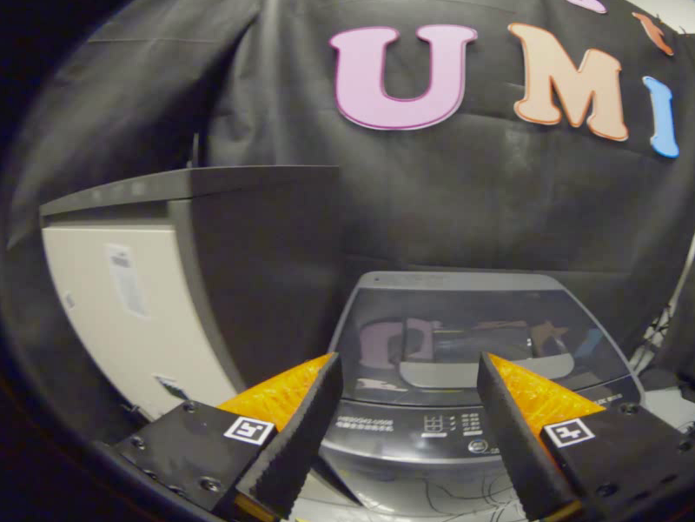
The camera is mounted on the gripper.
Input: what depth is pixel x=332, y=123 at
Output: 493 millimeters
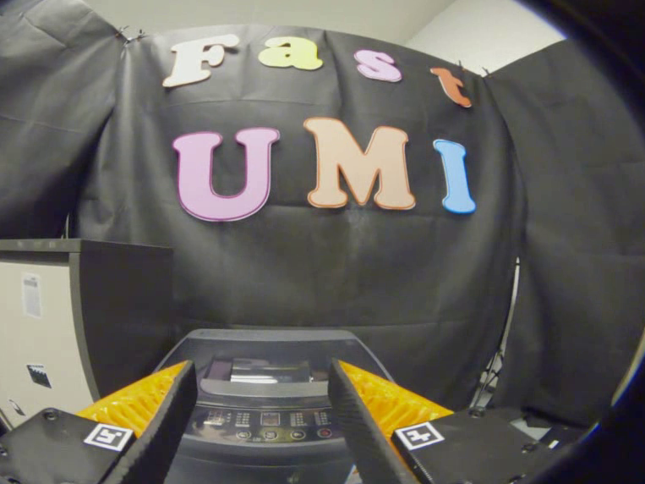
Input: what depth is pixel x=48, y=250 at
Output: 181 millimeters
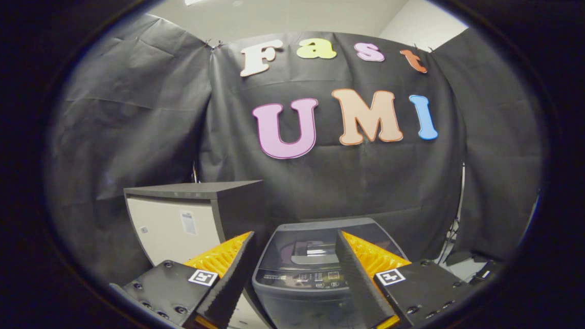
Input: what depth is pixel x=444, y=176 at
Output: 441 millimeters
